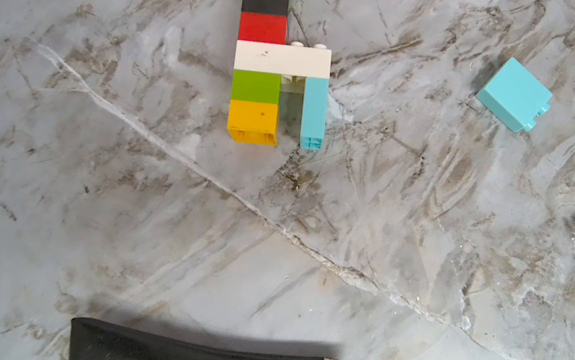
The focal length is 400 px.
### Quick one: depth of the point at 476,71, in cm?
30.3 centimeters

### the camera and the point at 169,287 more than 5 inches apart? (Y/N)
Y

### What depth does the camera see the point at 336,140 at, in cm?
29.7 centimeters

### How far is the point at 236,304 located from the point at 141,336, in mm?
62 millimeters

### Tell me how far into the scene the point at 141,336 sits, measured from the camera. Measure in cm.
26.4 centimeters

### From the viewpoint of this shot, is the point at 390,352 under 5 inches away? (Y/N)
N

